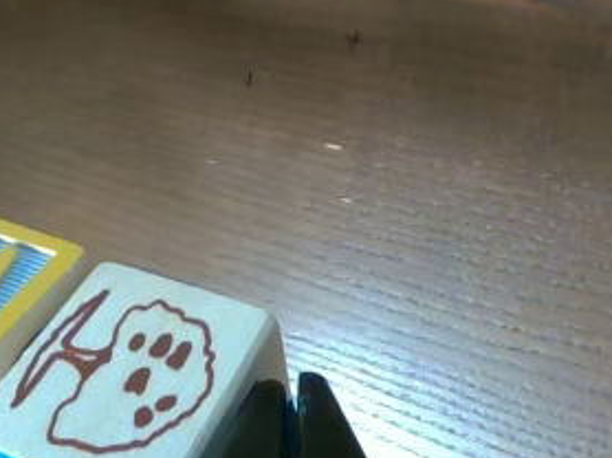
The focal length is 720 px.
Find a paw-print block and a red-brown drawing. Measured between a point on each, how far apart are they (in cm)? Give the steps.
Paw-print block: pixel (111, 406), depth ≈ 8.9 cm
Red-brown drawing: pixel (146, 377), depth ≈ 9.1 cm
Offset across the image ≈ 0.5 cm
Depth offset = 9.1 - 8.9 = 0.2 cm
Total distance = sqrt(offset across the image^2 + depth offset^2) = sqrt(0.5^2 + 0.2^2) = 0.5 cm
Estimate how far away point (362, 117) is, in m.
0.226
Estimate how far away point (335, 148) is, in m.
0.229
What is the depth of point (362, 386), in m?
0.223
